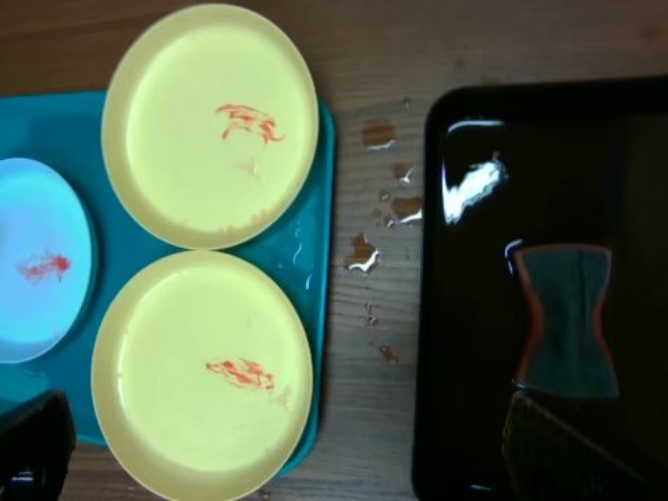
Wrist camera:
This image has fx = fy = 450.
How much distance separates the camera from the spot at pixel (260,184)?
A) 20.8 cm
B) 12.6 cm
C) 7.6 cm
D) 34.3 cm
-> D
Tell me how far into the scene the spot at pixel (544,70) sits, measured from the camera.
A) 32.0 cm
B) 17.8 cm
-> A
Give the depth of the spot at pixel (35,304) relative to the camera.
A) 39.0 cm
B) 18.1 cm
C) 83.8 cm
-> A
